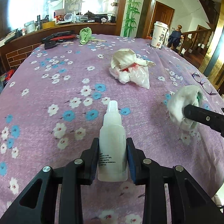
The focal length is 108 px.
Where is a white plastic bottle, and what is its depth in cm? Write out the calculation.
Location: (112, 145)
Edges: (99, 141), (126, 140)
Size in pixels = √((126 - 99)² + (141 - 140)²) = 27 px
Real size ≈ 2.7 cm
Distance from the camera = focal length × real size / size in pixels = 108 × 2.7 / 27 = 10.8 cm
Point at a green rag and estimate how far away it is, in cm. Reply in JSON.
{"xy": [85, 35], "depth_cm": 42.9}
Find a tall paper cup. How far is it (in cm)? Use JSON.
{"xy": [159, 37], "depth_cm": 48.3}
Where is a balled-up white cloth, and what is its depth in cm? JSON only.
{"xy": [182, 106], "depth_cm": 12.3}
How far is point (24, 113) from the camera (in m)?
0.161
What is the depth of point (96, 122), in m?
0.174
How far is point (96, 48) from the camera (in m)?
0.395
